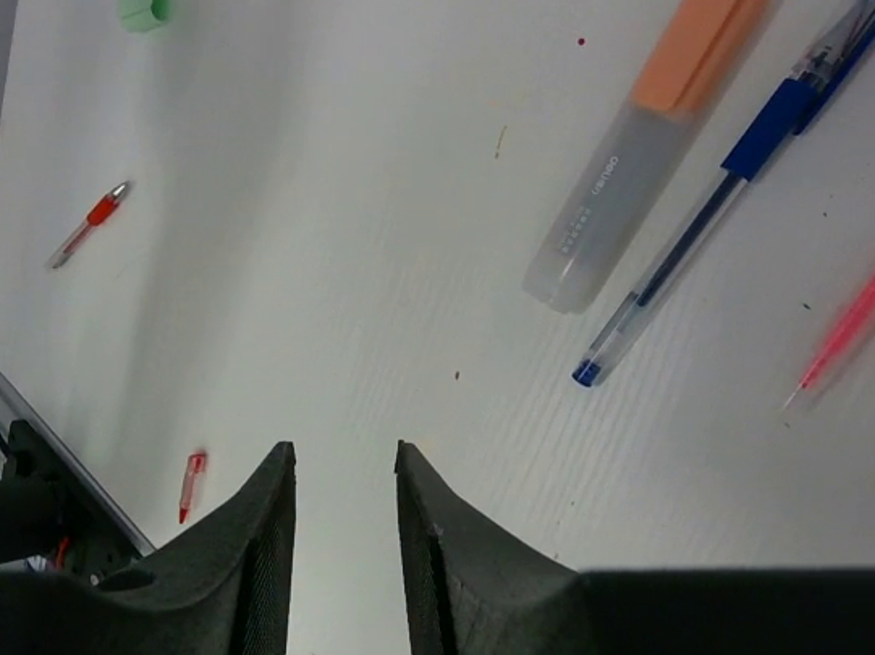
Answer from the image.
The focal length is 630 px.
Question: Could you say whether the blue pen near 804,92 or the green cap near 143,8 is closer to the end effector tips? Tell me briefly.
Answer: My pick is the blue pen.

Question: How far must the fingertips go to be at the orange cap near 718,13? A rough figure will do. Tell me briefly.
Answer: Distance is 18 cm.

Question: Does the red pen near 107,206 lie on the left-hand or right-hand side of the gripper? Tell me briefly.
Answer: Left, I think.

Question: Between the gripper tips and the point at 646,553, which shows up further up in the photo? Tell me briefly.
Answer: In the photo, the gripper tips appear further up.

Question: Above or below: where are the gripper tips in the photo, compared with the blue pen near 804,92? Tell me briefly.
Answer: The gripper tips appear below the blue pen near 804,92 in the photo.

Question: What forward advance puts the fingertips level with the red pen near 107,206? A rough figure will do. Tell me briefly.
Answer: I'd say 30 cm.

